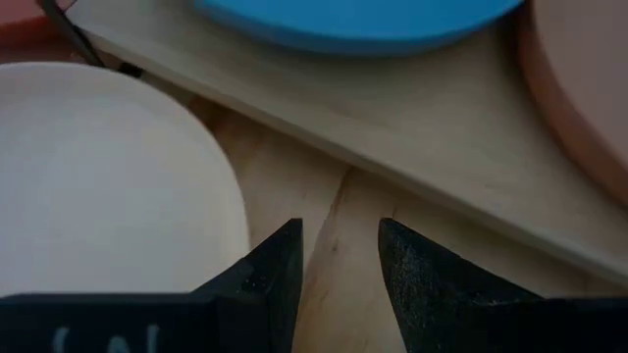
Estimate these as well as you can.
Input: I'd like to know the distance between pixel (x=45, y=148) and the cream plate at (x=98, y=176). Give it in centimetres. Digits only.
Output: 3
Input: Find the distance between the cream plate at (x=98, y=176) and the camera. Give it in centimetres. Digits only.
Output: 14
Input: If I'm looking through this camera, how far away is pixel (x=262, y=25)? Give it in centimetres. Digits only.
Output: 11
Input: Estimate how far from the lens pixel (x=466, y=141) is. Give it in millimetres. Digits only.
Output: 131
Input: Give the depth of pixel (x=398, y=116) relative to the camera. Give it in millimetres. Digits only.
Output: 131
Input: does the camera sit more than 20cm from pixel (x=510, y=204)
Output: nope
